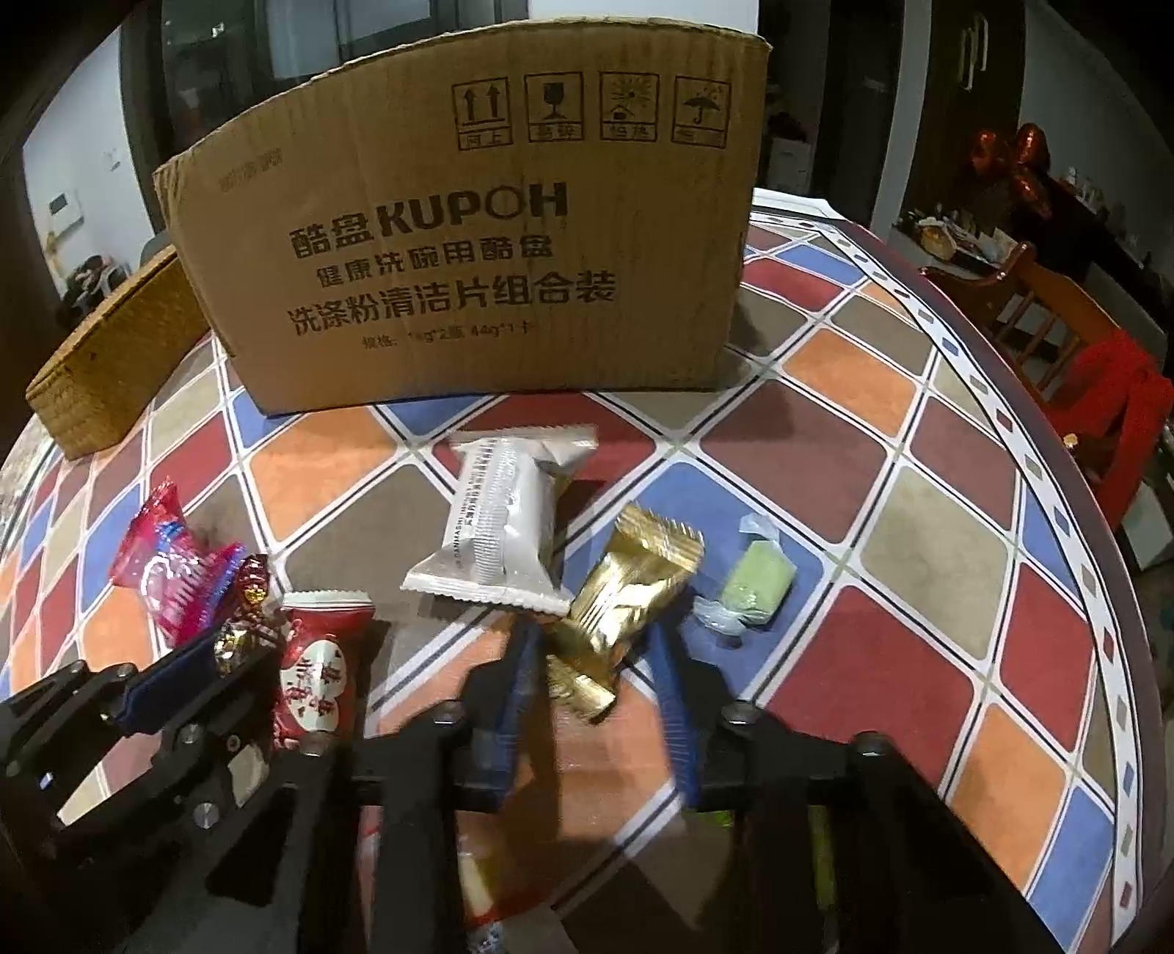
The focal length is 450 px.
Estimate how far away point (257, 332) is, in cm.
14.7
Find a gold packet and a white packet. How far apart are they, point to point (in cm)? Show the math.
Gold packet: pixel (650, 558), depth: about 11.9 cm
White packet: pixel (495, 551), depth: about 12.1 cm
Offset across the image: about 4.2 cm
Depth offset = 12.1 - 11.9 = 0.2 cm
Total distance = sqrt(offset across the image^2 + depth offset^2) = sqrt(4.2^2 + 0.2^2) = 4.2 cm
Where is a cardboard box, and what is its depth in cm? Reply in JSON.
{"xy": [511, 207], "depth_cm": 12.1}
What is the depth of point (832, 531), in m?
0.148
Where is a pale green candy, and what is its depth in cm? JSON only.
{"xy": [760, 577], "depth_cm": 12.9}
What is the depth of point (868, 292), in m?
0.271
